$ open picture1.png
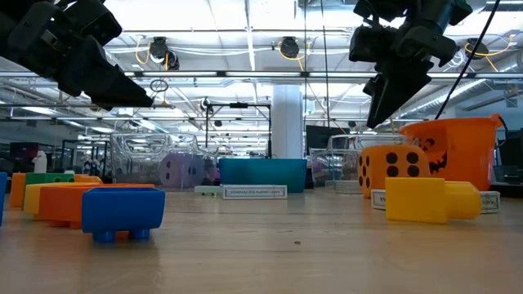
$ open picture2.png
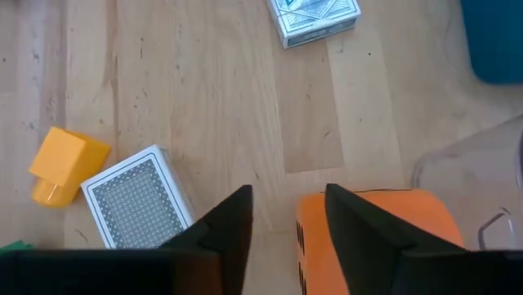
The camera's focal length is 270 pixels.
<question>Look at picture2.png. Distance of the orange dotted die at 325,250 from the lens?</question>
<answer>about 12.4 centimetres</answer>
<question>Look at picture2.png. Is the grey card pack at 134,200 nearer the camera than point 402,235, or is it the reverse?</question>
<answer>point 402,235</answer>
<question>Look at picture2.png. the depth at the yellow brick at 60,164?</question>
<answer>about 19.0 centimetres</answer>
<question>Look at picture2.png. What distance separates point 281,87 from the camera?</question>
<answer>about 22.4 centimetres</answer>
